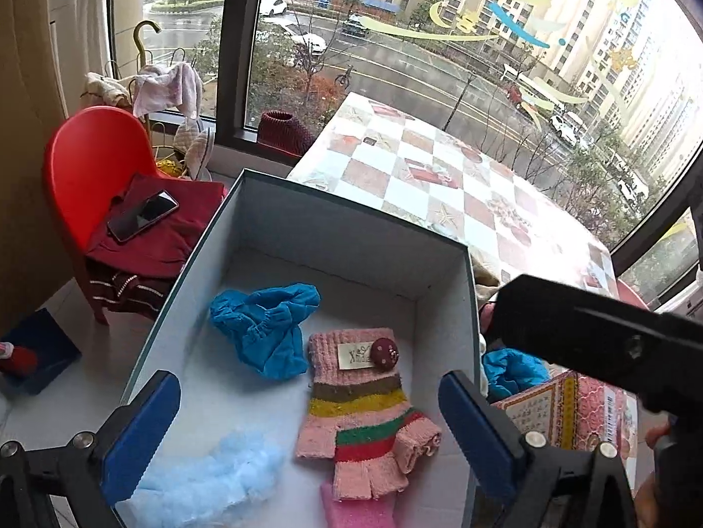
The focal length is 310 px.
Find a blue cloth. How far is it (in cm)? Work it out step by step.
Pixel: (266, 330)
Endpoints: (263, 288), (271, 380)
Size in the image = sqrt((271 - 263)^2 + (380 - 288)^2) = 92 px
True size ≈ 7.1 cm
Depth = focal length * true size / size in the image = 310 * 7.1 / 92 = 23.9 cm
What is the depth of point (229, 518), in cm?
15.0
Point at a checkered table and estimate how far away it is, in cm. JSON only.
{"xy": [443, 179], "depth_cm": 47.3}
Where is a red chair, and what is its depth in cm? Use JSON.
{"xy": [100, 163], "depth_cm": 51.7}
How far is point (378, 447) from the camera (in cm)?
21.2
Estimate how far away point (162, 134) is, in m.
1.00
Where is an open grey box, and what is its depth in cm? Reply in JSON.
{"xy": [352, 224], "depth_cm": 25.6}
